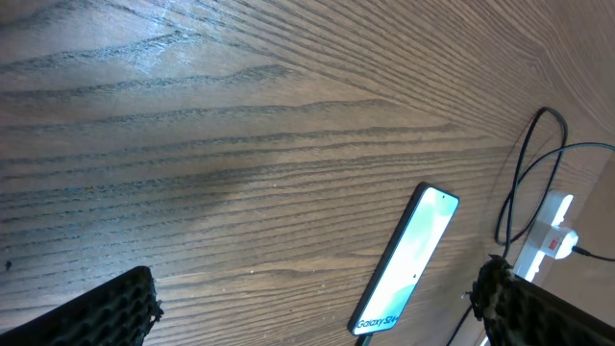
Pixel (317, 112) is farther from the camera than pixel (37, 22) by 79 mm.
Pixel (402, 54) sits 202 mm from the camera.
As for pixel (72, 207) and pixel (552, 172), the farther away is pixel (552, 172).
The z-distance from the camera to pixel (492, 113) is 304 mm.
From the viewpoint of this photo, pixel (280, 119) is 167 mm away.
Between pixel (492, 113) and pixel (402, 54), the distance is 159 mm.
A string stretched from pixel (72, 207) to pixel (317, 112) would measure 124 mm.
